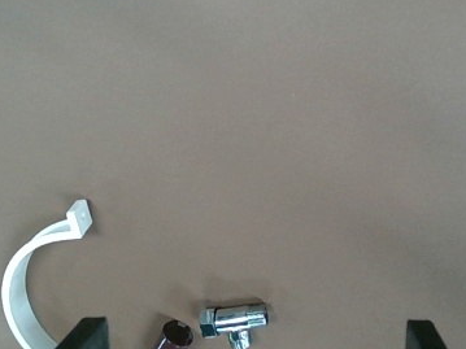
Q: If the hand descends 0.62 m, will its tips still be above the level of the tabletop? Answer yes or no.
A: No.
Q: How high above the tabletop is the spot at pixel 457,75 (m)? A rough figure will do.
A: About 0.00 m.
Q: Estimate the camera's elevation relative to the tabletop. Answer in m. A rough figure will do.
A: About 0.38 m.
